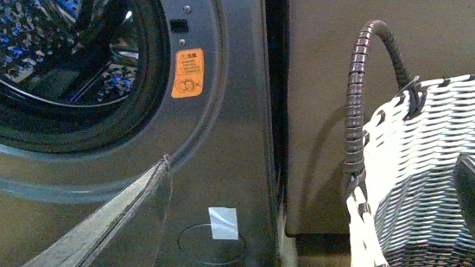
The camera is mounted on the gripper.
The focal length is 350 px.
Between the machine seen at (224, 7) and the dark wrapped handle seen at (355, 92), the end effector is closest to the dark wrapped handle.
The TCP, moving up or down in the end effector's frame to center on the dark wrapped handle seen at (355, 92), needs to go 1.7 inches down.
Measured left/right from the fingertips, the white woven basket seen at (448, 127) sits 6.9 inches to the right.
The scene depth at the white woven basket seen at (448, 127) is 14.4 inches.
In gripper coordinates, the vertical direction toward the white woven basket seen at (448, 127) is down.
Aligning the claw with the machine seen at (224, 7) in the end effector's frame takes 2.4 inches to the left and 1.3 inches down.
